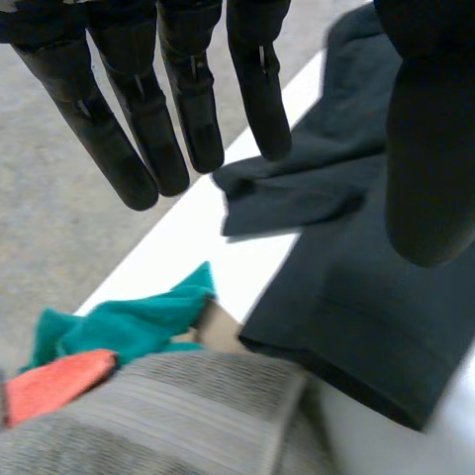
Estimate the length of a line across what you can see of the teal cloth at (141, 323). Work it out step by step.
Physical size ≈ 15.9 cm
Edges: (32, 356), (204, 305)
Size in the image = √((204 − 32)² + (356 − 305)²) = 179 px
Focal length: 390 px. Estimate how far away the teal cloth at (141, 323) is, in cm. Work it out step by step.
Depth = focal length × physical size ÷ size in the image = 390 × 15.9 ÷ 179 = 34.6 cm
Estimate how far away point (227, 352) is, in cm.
24.9
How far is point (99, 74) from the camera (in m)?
0.59
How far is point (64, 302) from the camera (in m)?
0.63
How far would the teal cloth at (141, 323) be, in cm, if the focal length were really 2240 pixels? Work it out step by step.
Depth = focal length × physical size ÷ size in the image = 2240 × 15.9 ÷ 179 = 199.0 cm
